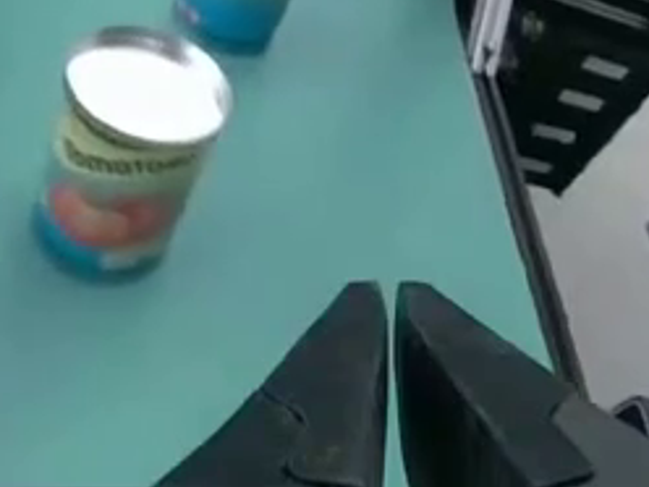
[INFO] the surface at column 278, row 396 ↔ the surface at column 187, row 257 distance: 347 mm.
[INFO] the surface at column 176, row 422 ↔ the surface at column 289, row 145 distance: 194 mm.
[INFO] the surface at column 95, row 61 ↔ the surface at column 71, row 1 distance: 186 mm.
[INFO] more remote of the surface at column 71, row 1 and the surface at column 176, row 422: The surface at column 71, row 1.
[INFO] the surface at column 289, row 145 to the surface at column 124, row 315 depth separation: 115 mm.
[INFO] nearer to lens (the surface at column 95, row 61 / the surface at column 187, row 257): The surface at column 95, row 61.
[INFO] the surface at column 278, row 396 camera range: 74 mm.
